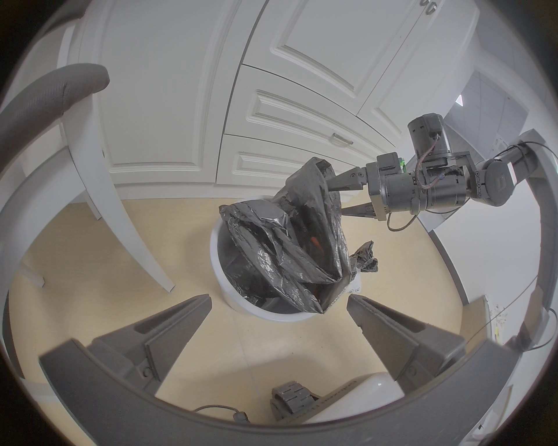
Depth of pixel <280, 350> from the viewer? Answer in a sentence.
It's roughly 12.8in from the lens.

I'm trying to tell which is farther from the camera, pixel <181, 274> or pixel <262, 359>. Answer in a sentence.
The farther one is pixel <181, 274>.

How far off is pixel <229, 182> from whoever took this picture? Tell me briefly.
Looks like 19.9in.

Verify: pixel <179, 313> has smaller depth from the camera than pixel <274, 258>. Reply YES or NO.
YES

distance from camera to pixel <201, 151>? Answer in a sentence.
It's about 14.8in away.

